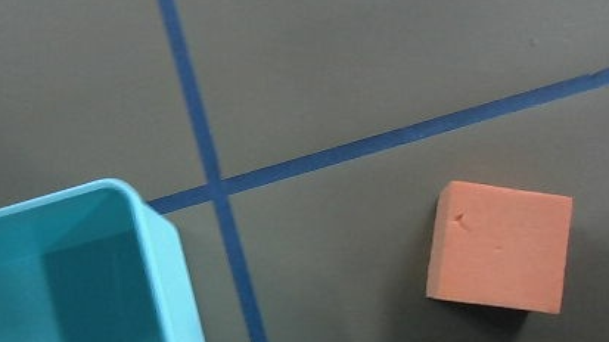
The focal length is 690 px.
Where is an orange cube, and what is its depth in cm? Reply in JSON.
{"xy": [500, 239], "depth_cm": 34.7}
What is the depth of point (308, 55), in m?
0.412
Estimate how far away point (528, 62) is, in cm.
41.4
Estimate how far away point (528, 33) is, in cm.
41.5
